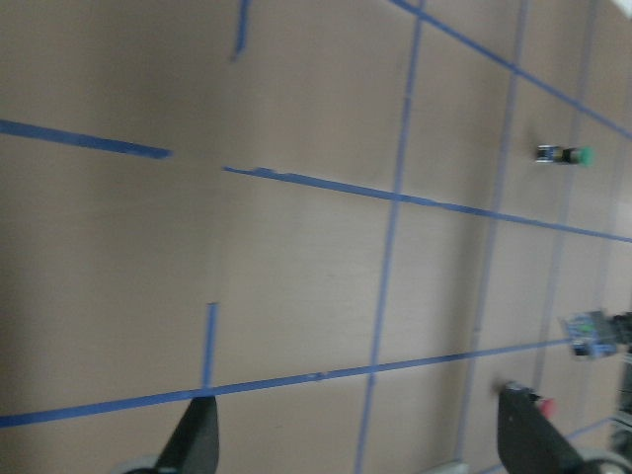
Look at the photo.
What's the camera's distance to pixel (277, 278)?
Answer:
0.483 m
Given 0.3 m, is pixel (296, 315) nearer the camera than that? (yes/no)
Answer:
No
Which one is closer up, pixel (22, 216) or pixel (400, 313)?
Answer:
Pixel (22, 216)
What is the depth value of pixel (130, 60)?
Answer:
0.399 m
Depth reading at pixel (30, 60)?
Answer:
0.370 m
